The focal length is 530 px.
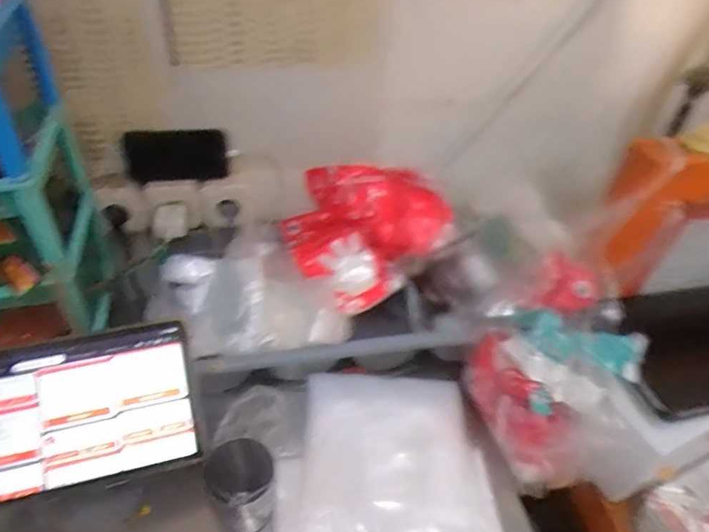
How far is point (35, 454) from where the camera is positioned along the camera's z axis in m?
0.581

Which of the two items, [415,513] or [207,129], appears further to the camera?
[207,129]

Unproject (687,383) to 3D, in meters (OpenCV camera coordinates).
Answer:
(0.464, 0.163, 0.744)

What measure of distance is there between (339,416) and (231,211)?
0.361 metres

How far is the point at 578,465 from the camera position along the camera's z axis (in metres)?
0.621

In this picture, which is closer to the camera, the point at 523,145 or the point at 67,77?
the point at 67,77

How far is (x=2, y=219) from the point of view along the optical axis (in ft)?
1.961

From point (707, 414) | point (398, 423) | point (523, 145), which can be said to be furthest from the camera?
point (523, 145)

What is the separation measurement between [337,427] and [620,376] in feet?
1.124

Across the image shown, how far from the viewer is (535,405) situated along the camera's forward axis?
24.00 inches

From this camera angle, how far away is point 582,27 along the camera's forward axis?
2.630 feet

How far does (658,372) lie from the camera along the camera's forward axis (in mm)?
762

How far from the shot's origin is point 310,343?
671 mm

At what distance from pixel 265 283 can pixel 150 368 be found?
190 mm

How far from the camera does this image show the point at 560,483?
641mm

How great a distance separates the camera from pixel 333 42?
79.8 cm

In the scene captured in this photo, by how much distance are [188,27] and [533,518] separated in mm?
1170

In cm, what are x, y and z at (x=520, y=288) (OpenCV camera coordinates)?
(20.1, 2.8, 64.4)

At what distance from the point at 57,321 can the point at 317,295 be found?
0.390m

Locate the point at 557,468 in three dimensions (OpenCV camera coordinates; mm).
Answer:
(238, 238, 626)

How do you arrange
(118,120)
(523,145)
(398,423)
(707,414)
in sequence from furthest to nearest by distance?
(523,145) > (118,120) > (398,423) > (707,414)

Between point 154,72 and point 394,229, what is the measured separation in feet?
1.479
